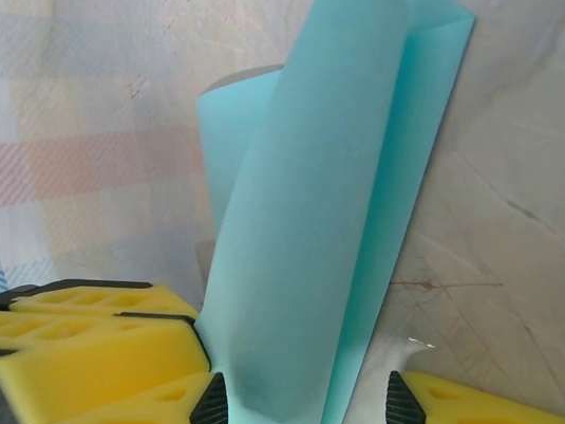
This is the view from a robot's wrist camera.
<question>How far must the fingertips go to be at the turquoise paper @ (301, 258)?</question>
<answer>1.2 inches.</answer>
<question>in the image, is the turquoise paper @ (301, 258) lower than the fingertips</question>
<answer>No.</answer>
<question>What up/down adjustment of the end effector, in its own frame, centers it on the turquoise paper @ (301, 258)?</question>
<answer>Up: 1.2 inches.</answer>
